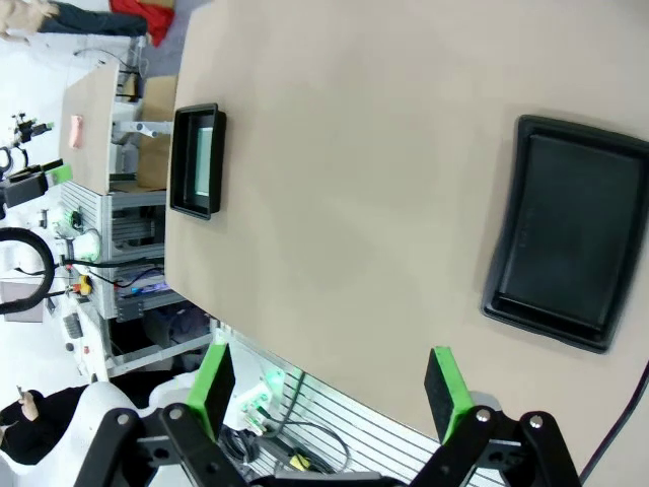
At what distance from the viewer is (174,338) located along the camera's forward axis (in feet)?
7.324

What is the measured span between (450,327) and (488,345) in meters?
0.047

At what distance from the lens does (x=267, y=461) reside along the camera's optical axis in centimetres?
83.0

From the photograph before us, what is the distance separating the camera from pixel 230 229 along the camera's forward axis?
580 mm

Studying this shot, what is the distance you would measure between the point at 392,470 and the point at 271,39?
30.96 inches

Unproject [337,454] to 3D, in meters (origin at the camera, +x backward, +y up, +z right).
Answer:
(-0.692, -0.428, 0.027)

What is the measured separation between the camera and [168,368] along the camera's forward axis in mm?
2470

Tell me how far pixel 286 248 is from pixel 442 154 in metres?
0.252

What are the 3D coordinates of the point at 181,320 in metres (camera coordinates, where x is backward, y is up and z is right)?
(-2.253, -0.443, -0.954)

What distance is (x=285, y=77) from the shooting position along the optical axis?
0.467 meters

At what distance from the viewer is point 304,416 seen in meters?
0.730

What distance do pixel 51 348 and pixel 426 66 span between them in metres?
3.251

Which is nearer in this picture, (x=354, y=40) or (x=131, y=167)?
(x=354, y=40)

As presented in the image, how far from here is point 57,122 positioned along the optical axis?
223.1cm

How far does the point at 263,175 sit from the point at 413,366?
0.335 metres

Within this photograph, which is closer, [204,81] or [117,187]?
[204,81]

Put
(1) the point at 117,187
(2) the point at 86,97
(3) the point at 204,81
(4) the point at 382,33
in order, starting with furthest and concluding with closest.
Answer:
(1) the point at 117,187, (2) the point at 86,97, (3) the point at 204,81, (4) the point at 382,33

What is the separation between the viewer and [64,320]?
191.7 cm

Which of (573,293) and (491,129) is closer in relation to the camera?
(573,293)

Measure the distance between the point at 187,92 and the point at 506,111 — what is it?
1.869 ft

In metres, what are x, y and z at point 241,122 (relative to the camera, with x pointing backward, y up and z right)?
(-0.533, 0.206, -0.130)

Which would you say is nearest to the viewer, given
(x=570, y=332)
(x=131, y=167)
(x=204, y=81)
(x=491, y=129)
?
(x=570, y=332)

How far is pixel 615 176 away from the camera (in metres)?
0.247
